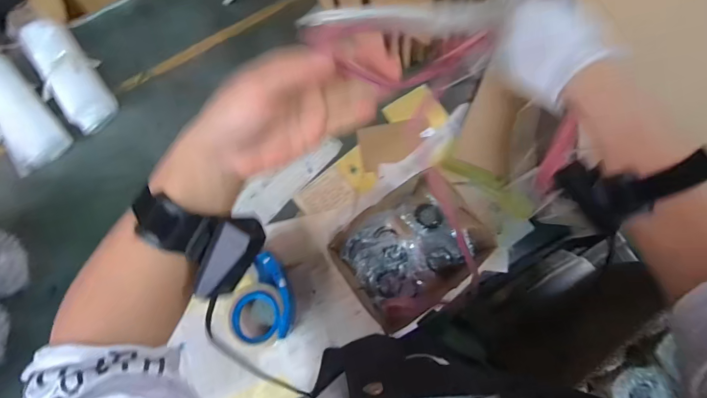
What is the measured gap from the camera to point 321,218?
2.109 ft

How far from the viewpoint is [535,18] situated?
0.302 metres

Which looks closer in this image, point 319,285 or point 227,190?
point 227,190

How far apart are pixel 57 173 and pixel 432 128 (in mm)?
713

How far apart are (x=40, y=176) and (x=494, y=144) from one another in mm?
827

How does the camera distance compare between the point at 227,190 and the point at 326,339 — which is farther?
the point at 326,339

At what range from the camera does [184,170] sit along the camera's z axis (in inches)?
10.91

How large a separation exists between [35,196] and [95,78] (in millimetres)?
245

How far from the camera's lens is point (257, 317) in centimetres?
62.0

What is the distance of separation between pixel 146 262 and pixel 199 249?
2.20 inches

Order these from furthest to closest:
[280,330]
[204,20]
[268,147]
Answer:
[204,20] → [280,330] → [268,147]

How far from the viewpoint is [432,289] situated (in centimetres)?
59.7

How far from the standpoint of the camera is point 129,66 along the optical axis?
82.0 centimetres

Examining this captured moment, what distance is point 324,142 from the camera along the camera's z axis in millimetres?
677

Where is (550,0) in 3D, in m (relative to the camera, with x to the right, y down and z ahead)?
(0.160, -0.161, 0.296)

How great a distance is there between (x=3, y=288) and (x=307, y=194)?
503mm

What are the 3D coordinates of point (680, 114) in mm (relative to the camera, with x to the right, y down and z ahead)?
(565, -146, 632)

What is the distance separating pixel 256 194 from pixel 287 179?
60 mm

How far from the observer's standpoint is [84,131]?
690 millimetres

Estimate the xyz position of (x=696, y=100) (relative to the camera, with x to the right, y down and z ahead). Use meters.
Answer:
(0.571, -0.164, 0.608)

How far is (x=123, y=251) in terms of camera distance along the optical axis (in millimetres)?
296

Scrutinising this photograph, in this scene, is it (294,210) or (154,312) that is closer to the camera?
(154,312)

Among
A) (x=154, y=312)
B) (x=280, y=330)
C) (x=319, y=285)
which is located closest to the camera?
(x=154, y=312)
